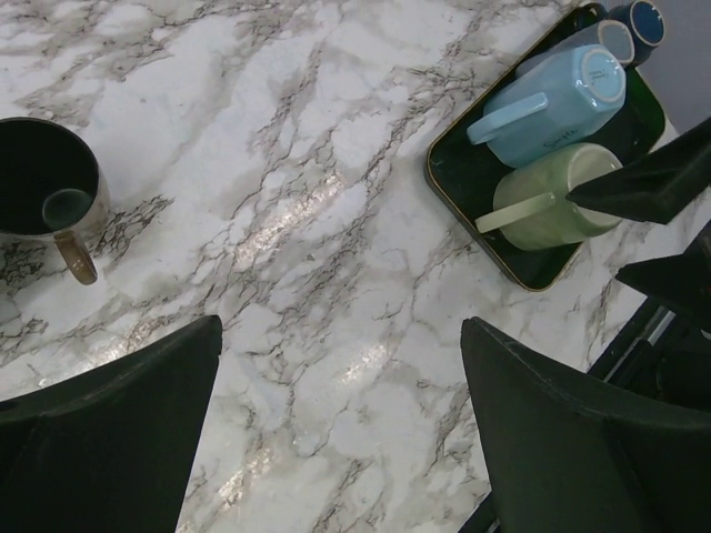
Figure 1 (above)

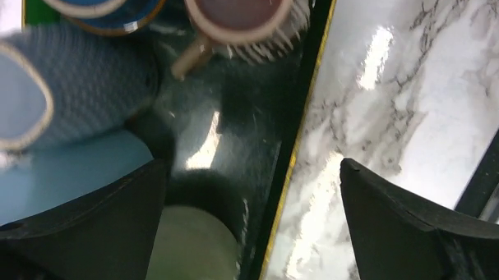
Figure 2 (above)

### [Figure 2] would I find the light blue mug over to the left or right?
left

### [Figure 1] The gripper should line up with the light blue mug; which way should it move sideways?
right

